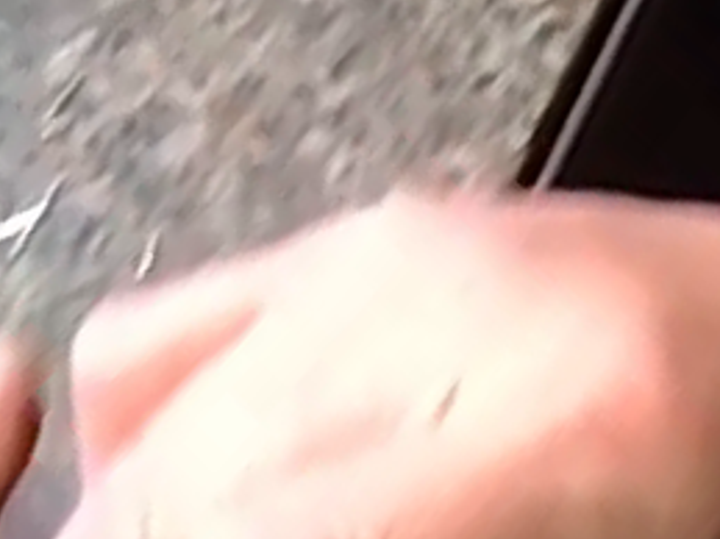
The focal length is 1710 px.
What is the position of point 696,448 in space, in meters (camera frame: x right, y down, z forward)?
(0.030, 0.016, 0.152)

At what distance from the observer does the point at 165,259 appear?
0.309m

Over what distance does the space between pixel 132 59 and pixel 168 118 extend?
0.046 ft

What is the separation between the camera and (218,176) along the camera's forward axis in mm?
318

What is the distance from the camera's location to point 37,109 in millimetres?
322

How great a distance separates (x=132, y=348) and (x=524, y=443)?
61 millimetres

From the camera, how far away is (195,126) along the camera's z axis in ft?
1.049

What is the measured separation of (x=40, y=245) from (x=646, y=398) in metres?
0.181

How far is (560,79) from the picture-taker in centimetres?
32.0

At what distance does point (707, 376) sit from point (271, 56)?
0.594ft

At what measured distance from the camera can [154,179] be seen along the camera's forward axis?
1.041ft

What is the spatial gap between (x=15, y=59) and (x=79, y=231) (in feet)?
0.128

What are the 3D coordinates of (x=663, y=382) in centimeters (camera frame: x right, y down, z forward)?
(2.7, 1.0, 15.3)

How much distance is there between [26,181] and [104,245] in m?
0.020

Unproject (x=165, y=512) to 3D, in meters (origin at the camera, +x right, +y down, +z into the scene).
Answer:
(-0.018, 0.022, 0.160)

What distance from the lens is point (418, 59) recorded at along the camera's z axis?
0.323m

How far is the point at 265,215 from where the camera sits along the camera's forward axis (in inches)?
12.19

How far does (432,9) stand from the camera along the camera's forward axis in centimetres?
32.6
